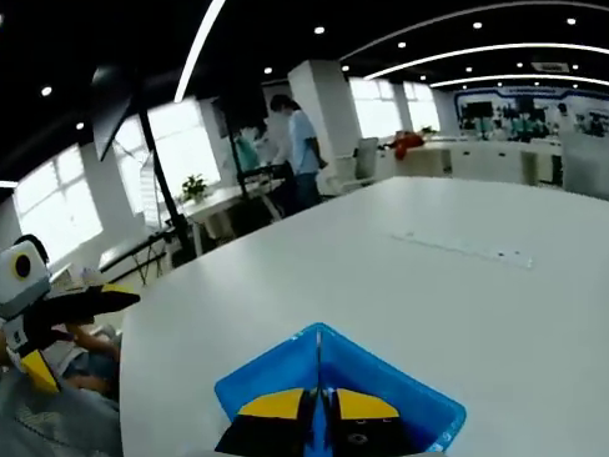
Of the spot at pixel (196, 407) and the spot at pixel (306, 206), which lies nearer to the camera?
The spot at pixel (196, 407).
Is the spot at pixel (468, 317) more in the foreground than the spot at pixel (104, 145)? Write 1 for yes and 0 for no.
1
If you stretched a string from the spot at pixel (468, 317) straight to the spot at pixel (357, 76), how long would it be, in centimeters? A rough figure will do.
Roughly 576 centimeters.
